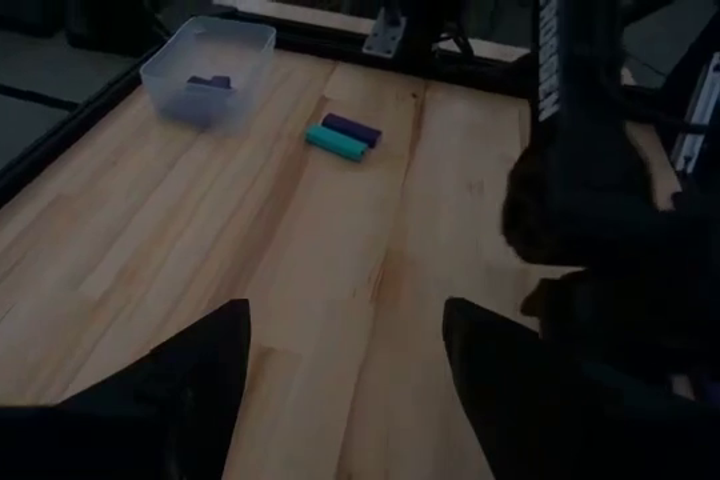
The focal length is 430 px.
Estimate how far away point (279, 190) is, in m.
0.480
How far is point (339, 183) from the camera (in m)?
0.493
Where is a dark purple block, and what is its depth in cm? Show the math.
Location: (347, 127)
Endpoints: (326, 117), (378, 140)
Span in pixels = sqrt((378 - 326)^2 + (140 - 117)^2) = 57 px
Actual span ≈ 7.5 cm
Depth = focal length * actual span / span in pixels = 430 * 7.5 / 57 = 56.6 cm
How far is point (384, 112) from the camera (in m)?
0.598
